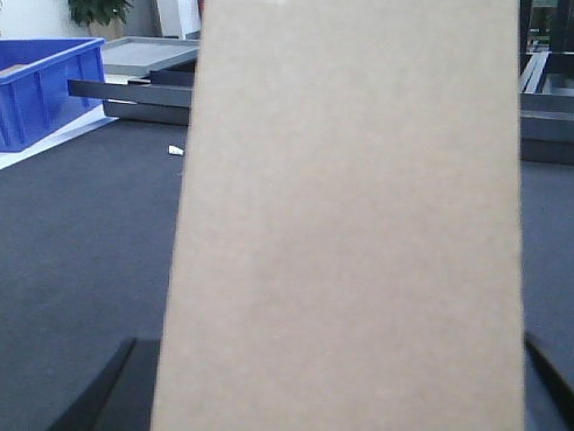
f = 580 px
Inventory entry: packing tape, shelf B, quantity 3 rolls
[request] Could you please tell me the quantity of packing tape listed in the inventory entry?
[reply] The entry lists 3 rolls of packing tape.
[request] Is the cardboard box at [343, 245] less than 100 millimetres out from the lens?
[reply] yes
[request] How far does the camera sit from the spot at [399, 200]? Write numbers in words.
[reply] eighty-two millimetres
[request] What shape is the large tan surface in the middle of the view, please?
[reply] It is roughly rectangular, with slightly slanted sides.
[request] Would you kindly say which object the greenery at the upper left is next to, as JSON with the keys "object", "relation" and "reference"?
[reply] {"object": "greenery", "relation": "next to", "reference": "blue bin-like object"}
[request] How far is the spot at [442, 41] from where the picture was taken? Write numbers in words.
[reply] eighty-five millimetres
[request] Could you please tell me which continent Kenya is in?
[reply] Kenya is in Africa.
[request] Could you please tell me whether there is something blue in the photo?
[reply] Yes, there is a blue bin-like object at the upper left.
